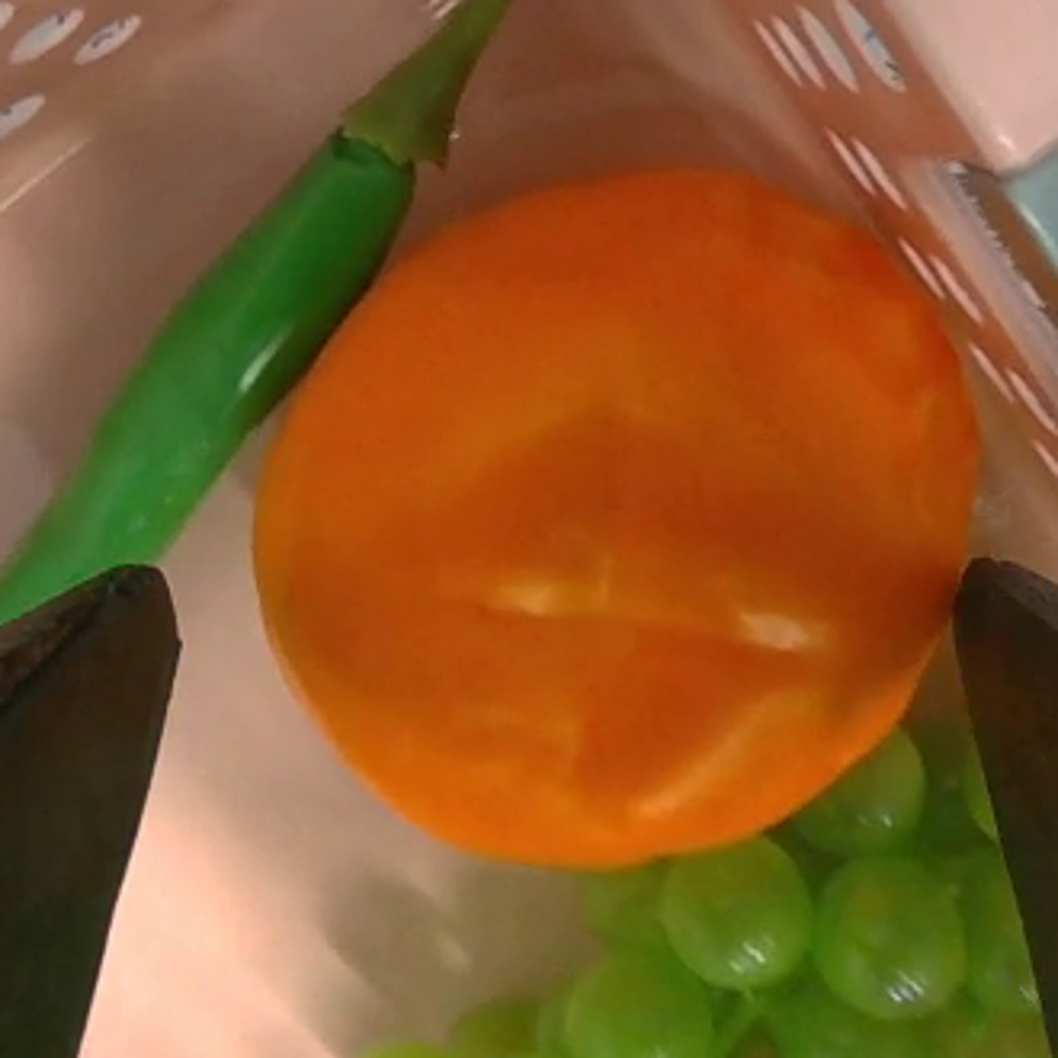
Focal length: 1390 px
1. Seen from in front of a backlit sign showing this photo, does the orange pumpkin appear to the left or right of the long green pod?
right
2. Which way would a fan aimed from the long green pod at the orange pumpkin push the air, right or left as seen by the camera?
right
